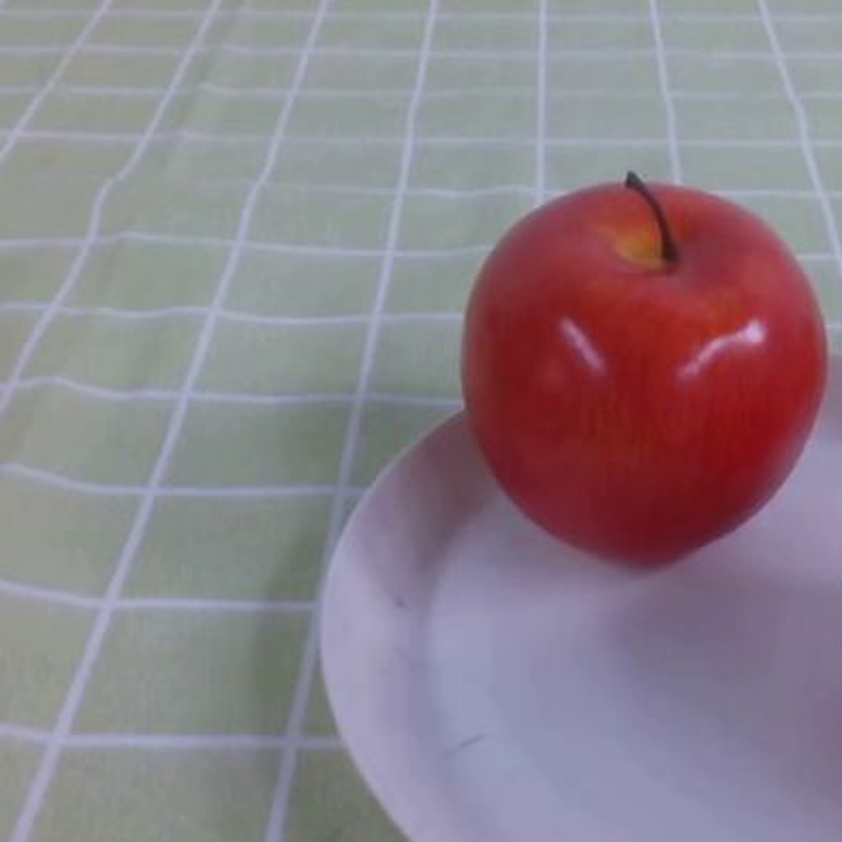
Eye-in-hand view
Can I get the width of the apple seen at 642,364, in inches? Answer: 3.1 in
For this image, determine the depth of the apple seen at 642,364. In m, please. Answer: 0.254 m
